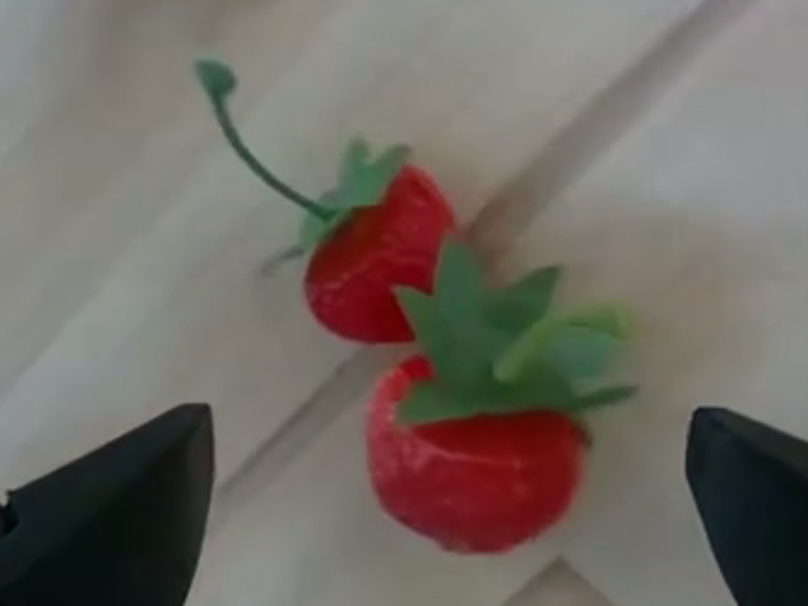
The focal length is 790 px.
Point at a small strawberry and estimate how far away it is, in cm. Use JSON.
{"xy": [477, 436], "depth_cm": 10.6}
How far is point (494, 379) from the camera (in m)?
0.11
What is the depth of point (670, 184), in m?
0.12
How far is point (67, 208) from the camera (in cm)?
13.1
